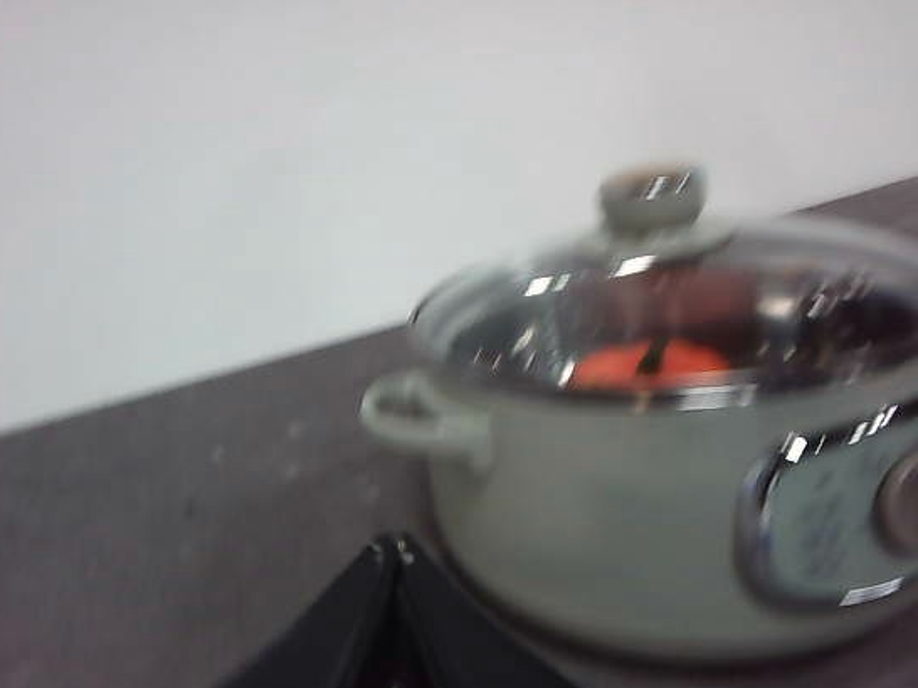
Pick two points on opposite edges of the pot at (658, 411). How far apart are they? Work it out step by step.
Physical size: about 20.2 cm
Edges: (639, 170), (639, 653)
Size in the image = 653 - 170 = 483 px
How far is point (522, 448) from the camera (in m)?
0.30
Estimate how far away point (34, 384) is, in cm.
74.8
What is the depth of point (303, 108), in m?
0.75
